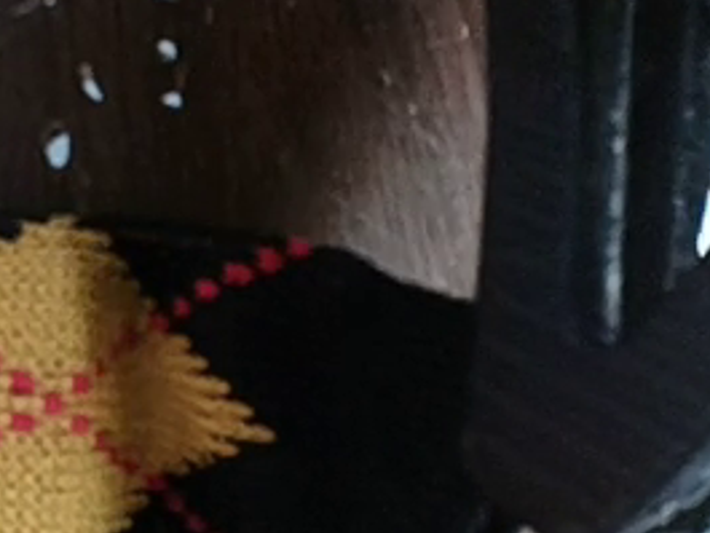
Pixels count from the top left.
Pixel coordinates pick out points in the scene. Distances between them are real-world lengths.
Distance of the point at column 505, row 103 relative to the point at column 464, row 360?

2.3 cm

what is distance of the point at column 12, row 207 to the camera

8.5 cm

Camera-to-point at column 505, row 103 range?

7.4 cm

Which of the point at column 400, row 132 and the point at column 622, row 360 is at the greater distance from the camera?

the point at column 400, row 132

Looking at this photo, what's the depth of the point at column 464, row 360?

7.9 cm

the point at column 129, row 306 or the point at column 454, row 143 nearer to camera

the point at column 129, row 306

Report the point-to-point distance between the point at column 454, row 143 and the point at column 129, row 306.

5.9 cm

